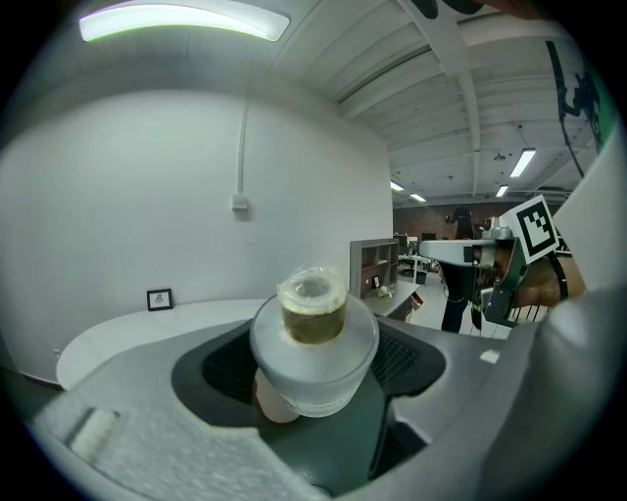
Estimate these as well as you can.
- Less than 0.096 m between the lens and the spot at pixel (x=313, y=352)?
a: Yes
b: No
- a
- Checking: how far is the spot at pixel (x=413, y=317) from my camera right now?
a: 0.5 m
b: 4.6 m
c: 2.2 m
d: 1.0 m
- c
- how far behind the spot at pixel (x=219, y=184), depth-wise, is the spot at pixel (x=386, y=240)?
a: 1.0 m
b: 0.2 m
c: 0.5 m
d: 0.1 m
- a
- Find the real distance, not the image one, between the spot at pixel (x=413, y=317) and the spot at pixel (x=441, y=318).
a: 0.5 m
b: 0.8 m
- a
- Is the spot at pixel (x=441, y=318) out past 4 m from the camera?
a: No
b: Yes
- a
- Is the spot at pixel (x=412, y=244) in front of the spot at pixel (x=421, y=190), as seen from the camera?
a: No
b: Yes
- b
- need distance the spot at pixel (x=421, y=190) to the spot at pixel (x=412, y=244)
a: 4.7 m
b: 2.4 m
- b
